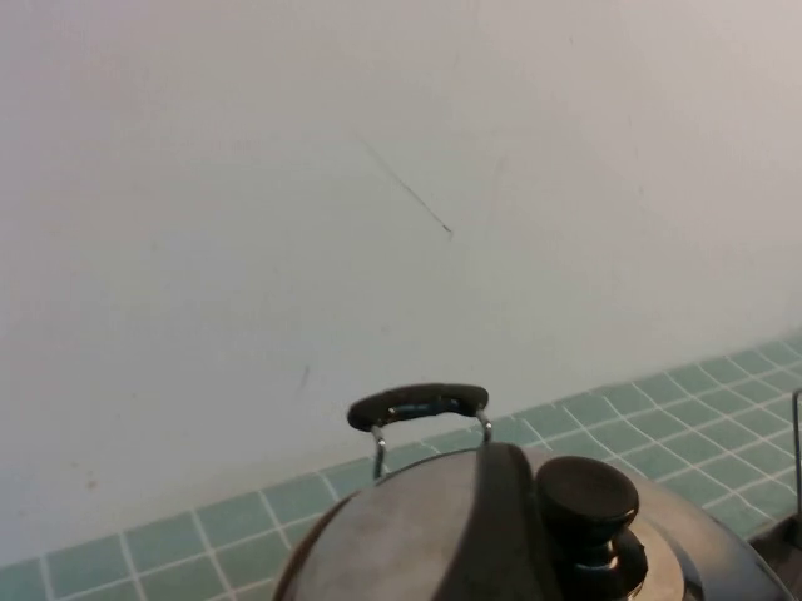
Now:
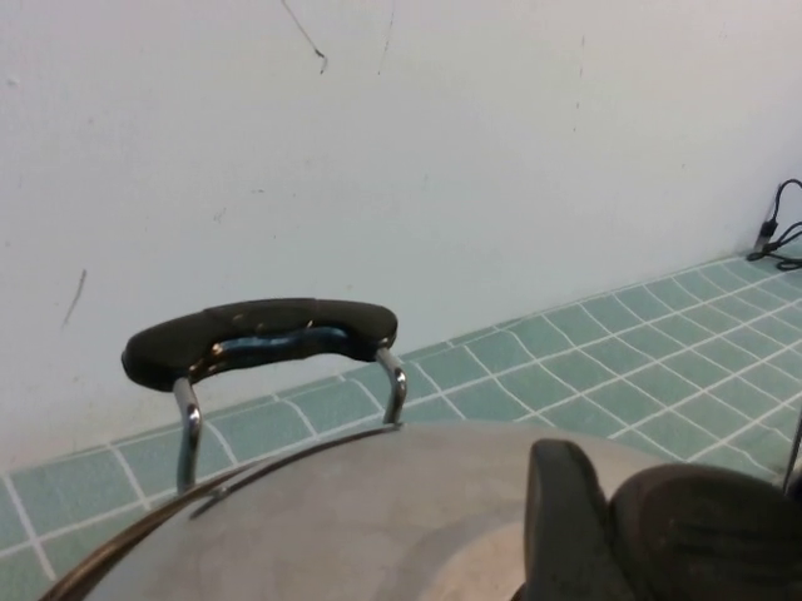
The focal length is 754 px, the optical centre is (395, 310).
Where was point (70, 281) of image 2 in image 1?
[301, 370]
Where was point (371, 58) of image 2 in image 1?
[475, 223]
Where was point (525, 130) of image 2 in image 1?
[591, 251]
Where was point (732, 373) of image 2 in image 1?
[791, 425]
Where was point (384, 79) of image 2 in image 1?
[484, 234]
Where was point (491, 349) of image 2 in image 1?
[585, 409]
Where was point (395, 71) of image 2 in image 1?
[491, 228]
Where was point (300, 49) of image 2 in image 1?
[429, 226]
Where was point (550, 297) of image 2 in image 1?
[633, 367]
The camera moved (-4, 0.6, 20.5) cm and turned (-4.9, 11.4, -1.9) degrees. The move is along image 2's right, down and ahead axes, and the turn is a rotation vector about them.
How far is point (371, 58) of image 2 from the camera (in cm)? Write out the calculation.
Match in image 1: (475, 223)
Lens distortion: small
With the camera's turn undone = (475, 223) rotated by (4.9, -11.4, 1.9) degrees = (328, 157)
Disparity in y = 157 - 58 = 99 px
Pixels from centre = 157 - 310 = -153 px
Depth = (focal length × move down - pixels from centre × move ahead) / disparity = (754 × 0.6 - (-153) × 20.5) / 99 = (452.4 - (-3136.5)) / 99 = 3588.9 / 99 = 36.3 cm
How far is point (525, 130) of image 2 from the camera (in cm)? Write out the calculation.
Match in image 1: (591, 251)
Lens distortion: small
With the camera's turn undone = (591, 251) rotated by (4.9, -11.4, 1.9) degrees = (441, 192)
Disparity in x = 441 - 525 = -84 px
Pixels from centre = 441 - 395 = 46 px
Depth = (focal length × move right - pixels from centre × move ahead) / disparity = (754 × (-4) - 46 × 20.5) / (-84) = (-3016 - 943) / (-84) = -3959 / (-84) = 47.1 cm
